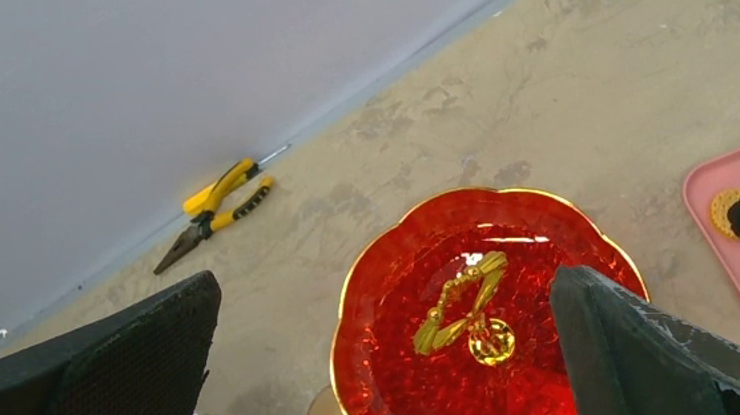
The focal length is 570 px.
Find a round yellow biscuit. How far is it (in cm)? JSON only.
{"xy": [720, 204], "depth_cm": 51.4}
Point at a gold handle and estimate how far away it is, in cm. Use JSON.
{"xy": [438, 339], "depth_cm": 23.8}
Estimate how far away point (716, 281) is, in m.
0.49
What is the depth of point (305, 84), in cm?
65.2
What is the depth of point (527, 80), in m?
0.63
